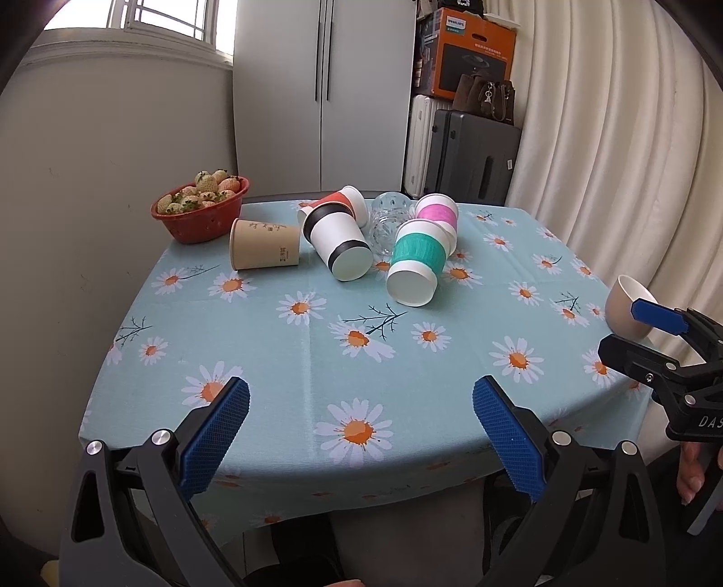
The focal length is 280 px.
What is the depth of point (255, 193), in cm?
154.5
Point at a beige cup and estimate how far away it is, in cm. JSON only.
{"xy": [257, 245], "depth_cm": 32.0}
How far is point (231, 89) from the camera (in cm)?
111.5
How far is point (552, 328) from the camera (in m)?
0.302
